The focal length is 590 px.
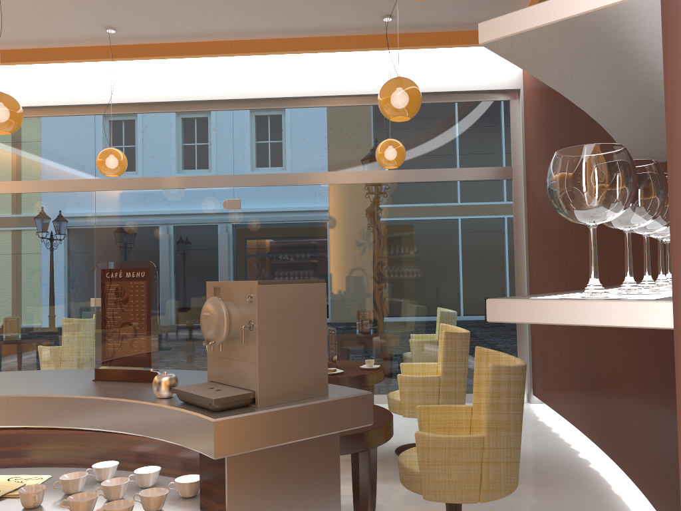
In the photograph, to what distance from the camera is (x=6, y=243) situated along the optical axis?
22.8 feet

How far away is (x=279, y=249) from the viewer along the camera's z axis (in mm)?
6769

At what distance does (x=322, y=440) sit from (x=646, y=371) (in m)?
2.47

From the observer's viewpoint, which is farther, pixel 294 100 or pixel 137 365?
pixel 294 100

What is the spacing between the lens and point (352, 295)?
6.71 m

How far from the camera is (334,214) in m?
6.75

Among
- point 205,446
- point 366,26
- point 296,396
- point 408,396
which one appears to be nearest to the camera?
point 205,446

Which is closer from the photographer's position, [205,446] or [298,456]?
[205,446]

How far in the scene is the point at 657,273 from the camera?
123 inches

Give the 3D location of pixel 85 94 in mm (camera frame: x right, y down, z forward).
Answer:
(-2965, -1867, 6856)

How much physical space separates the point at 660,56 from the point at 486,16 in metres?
5.41

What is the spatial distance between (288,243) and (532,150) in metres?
2.86

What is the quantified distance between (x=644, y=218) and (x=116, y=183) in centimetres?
673

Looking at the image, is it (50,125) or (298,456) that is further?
(50,125)

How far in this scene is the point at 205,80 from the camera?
22.3 feet

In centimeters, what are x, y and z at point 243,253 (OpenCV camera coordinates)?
(-111, -3, 679)

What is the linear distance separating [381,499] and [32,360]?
16.2 ft

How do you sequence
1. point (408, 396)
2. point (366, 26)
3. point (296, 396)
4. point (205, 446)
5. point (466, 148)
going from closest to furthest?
point (205, 446), point (296, 396), point (408, 396), point (366, 26), point (466, 148)

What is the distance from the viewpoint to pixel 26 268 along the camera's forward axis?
6914 millimetres

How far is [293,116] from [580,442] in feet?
14.7

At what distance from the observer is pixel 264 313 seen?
1598 millimetres

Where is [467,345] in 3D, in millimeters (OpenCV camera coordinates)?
(997, 709, 4642)

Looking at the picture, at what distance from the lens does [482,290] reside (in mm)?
6635
